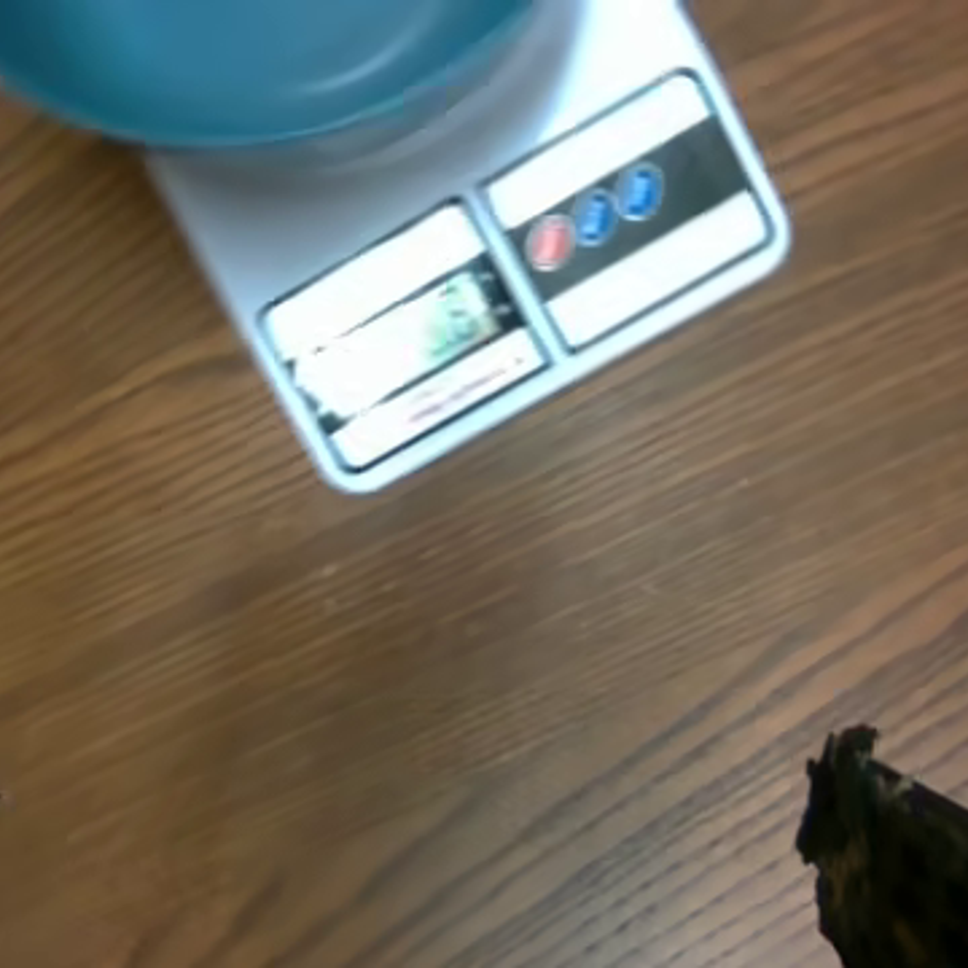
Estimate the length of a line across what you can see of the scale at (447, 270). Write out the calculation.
Actual size ≈ 15.3 cm
Edges: (243, 335), (720, 75)
Size in pixels = √((720 - 243)² + (335 - 75)²) = 543 px
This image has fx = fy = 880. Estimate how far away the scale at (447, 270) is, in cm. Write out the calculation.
Distance = focal length × actual size / size in pixels = 880 × 15.3 / 543 = 24.8 cm
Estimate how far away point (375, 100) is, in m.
0.237
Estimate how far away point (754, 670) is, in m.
0.265
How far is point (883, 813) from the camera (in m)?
0.084
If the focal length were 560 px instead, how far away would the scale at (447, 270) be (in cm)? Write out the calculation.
Distance = focal length × actual size / size in pixels = 560 × 15.3 / 543 = 15.8 cm
